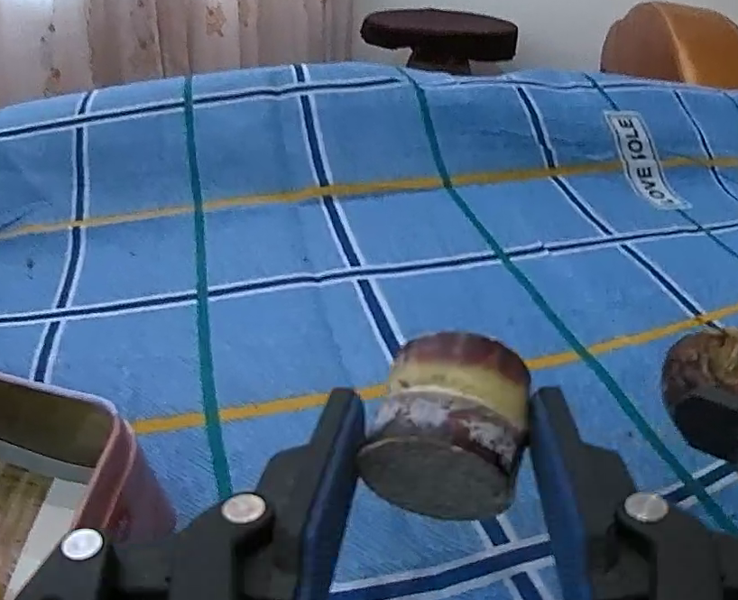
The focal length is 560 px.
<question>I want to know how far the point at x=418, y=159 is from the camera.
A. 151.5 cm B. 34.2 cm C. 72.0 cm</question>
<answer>B. 34.2 cm</answer>
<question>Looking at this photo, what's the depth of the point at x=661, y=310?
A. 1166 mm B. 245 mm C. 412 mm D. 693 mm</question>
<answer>B. 245 mm</answer>
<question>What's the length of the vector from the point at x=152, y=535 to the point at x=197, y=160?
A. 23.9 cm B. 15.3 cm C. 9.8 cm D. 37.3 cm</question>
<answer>A. 23.9 cm</answer>
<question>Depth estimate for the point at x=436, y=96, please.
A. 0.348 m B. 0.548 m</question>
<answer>A. 0.348 m</answer>
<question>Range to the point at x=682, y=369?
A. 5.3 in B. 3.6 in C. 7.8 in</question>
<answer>A. 5.3 in</answer>
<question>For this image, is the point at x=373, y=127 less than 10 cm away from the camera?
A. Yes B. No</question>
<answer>B. No</answer>
